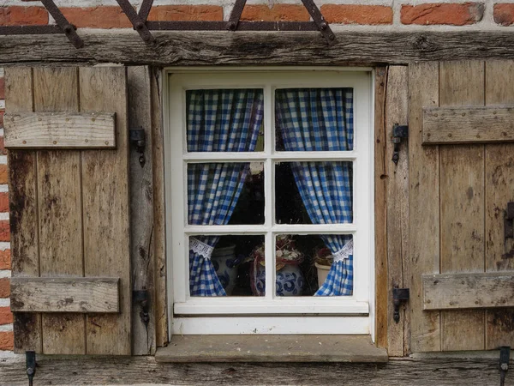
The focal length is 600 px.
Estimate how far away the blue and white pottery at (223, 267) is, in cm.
286.1
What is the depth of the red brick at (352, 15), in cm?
257.4
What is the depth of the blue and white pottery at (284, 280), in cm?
286.1
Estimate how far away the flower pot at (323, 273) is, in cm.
284.4
